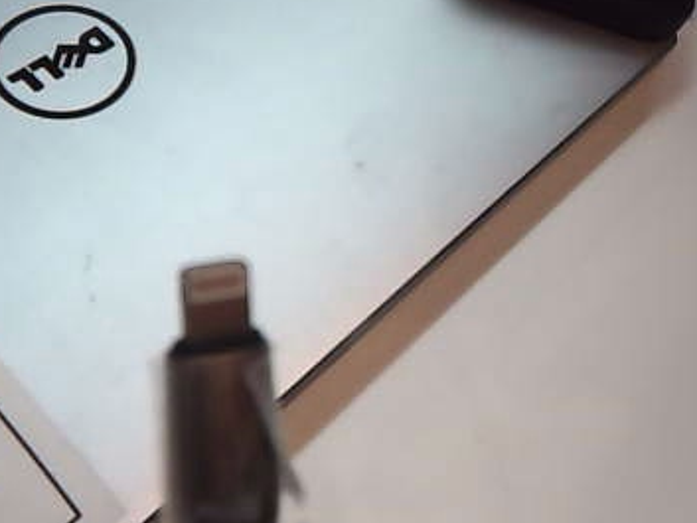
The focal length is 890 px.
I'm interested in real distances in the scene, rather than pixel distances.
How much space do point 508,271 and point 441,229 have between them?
0.03m

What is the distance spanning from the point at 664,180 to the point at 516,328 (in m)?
0.08

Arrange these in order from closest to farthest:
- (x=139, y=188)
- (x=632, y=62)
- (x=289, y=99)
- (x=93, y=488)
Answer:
(x=93, y=488), (x=139, y=188), (x=289, y=99), (x=632, y=62)

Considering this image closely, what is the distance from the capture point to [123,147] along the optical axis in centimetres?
24.2

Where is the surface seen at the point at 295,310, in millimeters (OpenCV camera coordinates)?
(-14, 13, 230)

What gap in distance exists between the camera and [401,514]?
232 millimetres

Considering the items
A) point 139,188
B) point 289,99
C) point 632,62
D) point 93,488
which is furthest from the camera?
point 632,62

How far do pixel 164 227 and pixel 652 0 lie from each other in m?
0.17

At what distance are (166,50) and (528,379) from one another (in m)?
0.14

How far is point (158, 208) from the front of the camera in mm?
236

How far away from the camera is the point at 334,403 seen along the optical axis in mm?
241

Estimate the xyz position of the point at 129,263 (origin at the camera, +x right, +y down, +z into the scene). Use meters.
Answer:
(-0.056, 0.000, 0.227)

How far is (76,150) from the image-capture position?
0.24 metres

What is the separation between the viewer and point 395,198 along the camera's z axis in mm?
250

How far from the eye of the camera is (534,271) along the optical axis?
26.9cm

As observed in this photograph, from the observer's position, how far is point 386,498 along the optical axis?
232mm

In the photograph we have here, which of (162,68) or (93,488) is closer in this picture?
(93,488)

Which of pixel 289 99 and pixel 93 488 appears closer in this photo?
pixel 93 488

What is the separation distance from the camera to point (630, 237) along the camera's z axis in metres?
0.28

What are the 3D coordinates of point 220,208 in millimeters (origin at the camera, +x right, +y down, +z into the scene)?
(-34, -14, 239)

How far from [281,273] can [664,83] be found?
0.16 metres

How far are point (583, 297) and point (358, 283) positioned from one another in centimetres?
7.4
